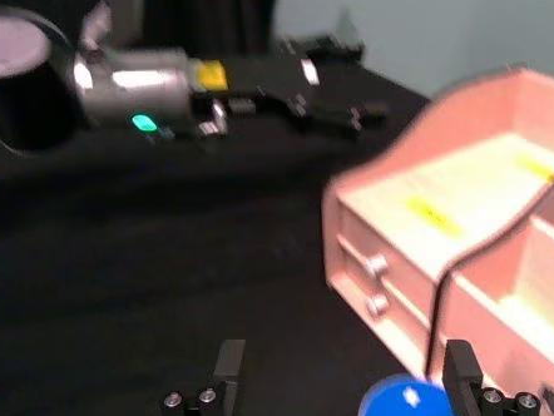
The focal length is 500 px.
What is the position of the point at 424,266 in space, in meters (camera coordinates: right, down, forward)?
(0.083, 0.033, 0.273)

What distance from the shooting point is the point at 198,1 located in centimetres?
96.6

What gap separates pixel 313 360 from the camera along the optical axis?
1.074 feet

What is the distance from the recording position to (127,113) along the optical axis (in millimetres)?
367

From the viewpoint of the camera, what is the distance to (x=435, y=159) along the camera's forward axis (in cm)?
36.4

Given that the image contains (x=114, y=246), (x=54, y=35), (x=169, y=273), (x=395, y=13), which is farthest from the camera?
(x=395, y=13)

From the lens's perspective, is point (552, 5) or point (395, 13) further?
point (395, 13)

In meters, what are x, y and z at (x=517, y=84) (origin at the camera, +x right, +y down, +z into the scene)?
(0.188, -0.097, 0.367)

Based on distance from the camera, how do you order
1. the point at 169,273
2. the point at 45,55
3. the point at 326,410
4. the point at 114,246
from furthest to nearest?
1. the point at 114,246
2. the point at 169,273
3. the point at 45,55
4. the point at 326,410

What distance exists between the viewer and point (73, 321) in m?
0.377

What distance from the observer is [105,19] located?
32.4cm

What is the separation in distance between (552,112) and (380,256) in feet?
0.581

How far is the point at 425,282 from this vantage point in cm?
27.7

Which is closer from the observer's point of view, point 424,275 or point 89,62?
point 424,275

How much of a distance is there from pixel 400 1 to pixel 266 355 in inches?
21.25

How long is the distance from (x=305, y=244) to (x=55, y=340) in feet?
0.656

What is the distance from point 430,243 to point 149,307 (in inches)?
8.48

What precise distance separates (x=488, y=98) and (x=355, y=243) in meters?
0.153

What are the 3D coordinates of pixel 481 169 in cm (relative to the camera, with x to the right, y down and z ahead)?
(15.1, -2.8, 34.9)

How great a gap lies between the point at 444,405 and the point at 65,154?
0.516m

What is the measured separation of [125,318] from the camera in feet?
1.227

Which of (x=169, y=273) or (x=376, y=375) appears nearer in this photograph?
(x=376, y=375)

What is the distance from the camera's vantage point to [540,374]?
0.213m
